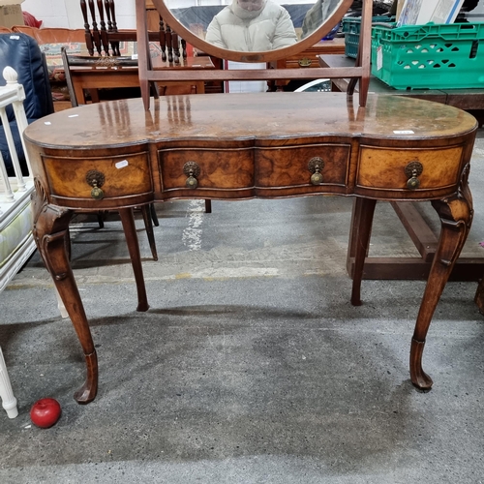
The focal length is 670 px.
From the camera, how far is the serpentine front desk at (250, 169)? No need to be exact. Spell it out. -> one hundred sixty-four centimetres
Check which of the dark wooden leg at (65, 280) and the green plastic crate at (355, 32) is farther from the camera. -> the green plastic crate
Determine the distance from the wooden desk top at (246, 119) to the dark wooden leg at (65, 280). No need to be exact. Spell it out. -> sixty-three centimetres
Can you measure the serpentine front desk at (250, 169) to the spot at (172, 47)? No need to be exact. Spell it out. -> one hundred eighty-two centimetres
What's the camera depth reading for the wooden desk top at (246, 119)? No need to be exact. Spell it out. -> one hundred seventy-three centimetres
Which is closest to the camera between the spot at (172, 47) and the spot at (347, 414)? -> the spot at (347, 414)
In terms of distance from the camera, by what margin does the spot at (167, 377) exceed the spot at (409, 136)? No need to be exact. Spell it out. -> forty-five centimetres
